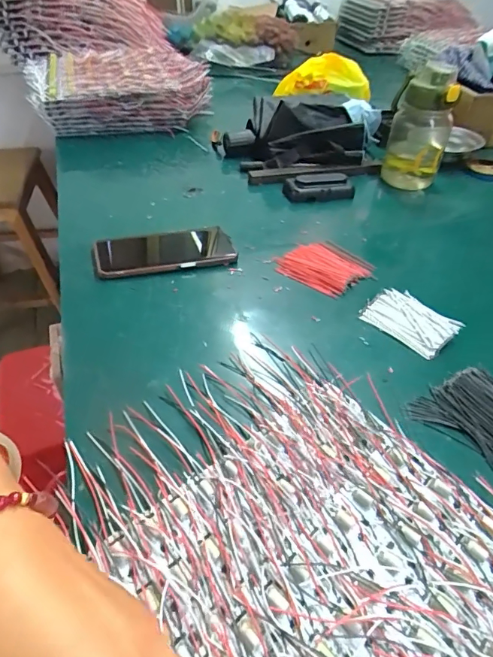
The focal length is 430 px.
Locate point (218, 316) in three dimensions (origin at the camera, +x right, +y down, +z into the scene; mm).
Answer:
(-30, -13, 452)

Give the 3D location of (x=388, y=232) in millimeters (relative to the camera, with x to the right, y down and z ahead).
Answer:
(224, -150, 676)

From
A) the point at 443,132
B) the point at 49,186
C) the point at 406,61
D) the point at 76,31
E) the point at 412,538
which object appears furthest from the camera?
the point at 49,186

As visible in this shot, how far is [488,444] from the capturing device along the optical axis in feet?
1.143

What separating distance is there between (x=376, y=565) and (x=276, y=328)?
231mm

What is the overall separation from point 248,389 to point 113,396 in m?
0.115

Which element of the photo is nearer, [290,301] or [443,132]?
[290,301]

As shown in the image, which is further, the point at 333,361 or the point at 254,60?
the point at 254,60

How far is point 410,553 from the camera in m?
0.271

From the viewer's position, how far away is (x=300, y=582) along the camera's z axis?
255 mm

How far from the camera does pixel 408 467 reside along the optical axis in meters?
0.317

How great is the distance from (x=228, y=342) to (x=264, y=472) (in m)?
0.143

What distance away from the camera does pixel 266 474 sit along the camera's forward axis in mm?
315

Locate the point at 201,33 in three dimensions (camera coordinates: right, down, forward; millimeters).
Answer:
(-119, -784, 1144)

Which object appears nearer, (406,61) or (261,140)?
(261,140)

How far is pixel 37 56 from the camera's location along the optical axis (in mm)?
1029

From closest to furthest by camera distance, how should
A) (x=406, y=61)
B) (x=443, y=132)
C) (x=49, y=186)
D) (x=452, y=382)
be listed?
(x=452, y=382), (x=443, y=132), (x=406, y=61), (x=49, y=186)

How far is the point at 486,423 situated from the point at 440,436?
0.139ft

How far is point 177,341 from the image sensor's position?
1.387 feet

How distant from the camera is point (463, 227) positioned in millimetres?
625

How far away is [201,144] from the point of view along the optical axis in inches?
31.39

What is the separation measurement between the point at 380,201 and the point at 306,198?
0.125 metres

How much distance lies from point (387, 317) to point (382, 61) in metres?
1.079
